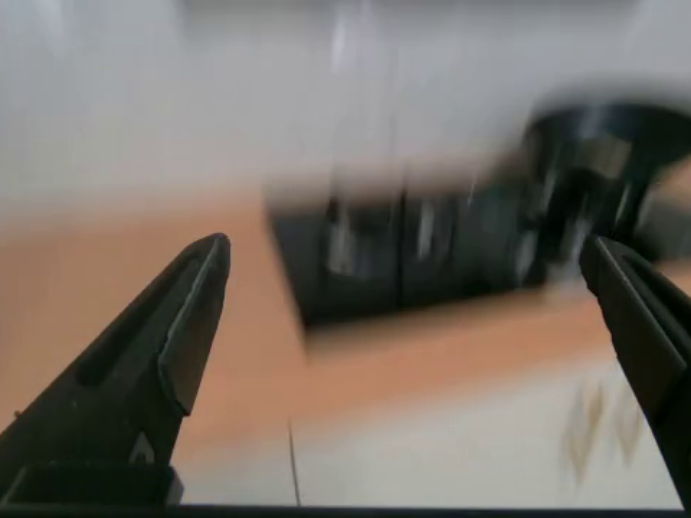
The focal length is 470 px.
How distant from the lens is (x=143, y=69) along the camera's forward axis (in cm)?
74.3

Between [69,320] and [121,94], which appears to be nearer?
[69,320]

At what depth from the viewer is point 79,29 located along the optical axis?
694 millimetres

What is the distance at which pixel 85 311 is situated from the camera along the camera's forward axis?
0.457m

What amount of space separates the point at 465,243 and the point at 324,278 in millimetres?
186

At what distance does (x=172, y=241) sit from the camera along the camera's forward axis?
0.560m

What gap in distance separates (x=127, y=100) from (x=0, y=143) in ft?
0.660

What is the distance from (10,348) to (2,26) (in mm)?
508

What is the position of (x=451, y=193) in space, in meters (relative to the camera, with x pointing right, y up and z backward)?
(0.150, 0.092, -0.654)

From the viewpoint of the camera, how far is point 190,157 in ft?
2.732

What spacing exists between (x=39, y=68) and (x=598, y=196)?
31.65 inches

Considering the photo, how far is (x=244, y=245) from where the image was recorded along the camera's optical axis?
0.550m

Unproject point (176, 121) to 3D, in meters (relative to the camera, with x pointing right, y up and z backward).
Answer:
(-0.280, 0.229, -0.798)

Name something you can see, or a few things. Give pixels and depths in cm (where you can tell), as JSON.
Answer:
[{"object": "black hob", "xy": [346, 281], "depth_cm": 50.9}, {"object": "dark pan", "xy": [624, 133]}, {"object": "wooden desk", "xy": [411, 353]}]

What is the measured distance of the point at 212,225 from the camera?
1.952 feet

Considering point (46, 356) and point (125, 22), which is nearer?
point (46, 356)

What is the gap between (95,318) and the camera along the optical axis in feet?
1.468
